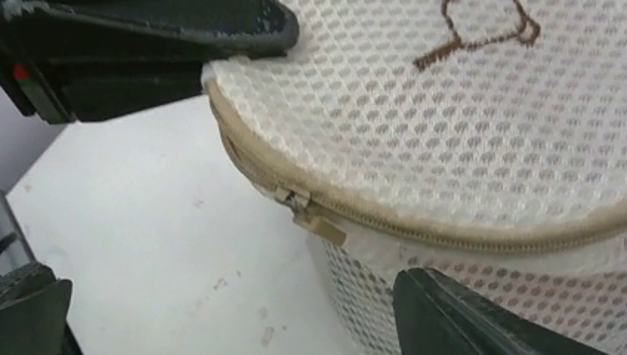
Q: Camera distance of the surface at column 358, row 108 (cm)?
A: Looks like 17.7 cm.
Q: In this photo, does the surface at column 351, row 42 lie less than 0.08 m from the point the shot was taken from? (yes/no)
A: no
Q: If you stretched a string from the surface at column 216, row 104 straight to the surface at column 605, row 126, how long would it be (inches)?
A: Looks like 4.0 in.
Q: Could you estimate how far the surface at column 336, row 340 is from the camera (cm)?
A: The surface at column 336, row 340 sits about 34.5 cm away.
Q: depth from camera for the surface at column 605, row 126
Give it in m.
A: It's roughly 0.170 m from the lens.
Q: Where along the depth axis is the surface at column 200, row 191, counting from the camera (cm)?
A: 48.7 cm from the camera.
